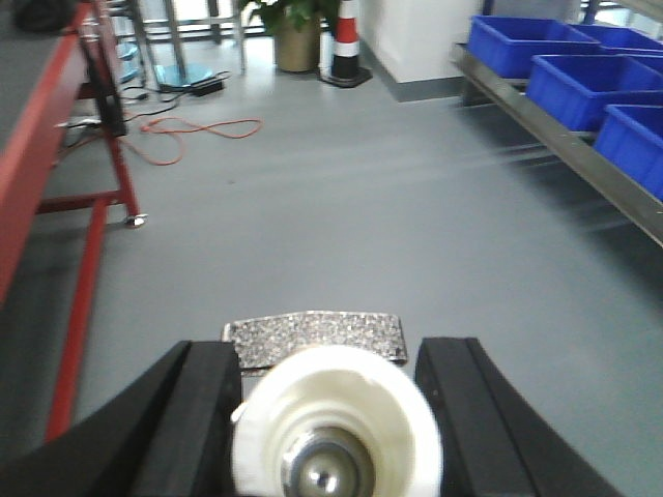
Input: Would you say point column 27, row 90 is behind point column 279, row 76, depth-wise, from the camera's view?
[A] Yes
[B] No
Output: B
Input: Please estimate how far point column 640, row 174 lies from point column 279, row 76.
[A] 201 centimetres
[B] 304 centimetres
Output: A
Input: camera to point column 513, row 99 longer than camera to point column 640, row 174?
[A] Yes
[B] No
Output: A
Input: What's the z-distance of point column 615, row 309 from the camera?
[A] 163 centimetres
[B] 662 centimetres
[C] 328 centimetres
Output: A
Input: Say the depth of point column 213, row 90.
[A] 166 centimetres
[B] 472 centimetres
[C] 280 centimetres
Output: C
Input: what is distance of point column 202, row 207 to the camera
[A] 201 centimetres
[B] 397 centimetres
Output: A
